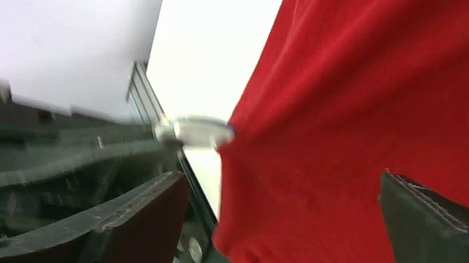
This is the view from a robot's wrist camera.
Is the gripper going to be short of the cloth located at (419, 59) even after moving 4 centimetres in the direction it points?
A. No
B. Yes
B. Yes
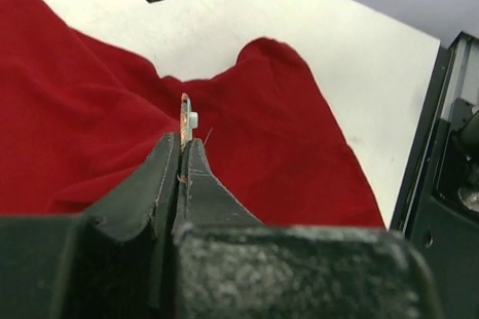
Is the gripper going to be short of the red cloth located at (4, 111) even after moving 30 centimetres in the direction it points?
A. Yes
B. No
B. No
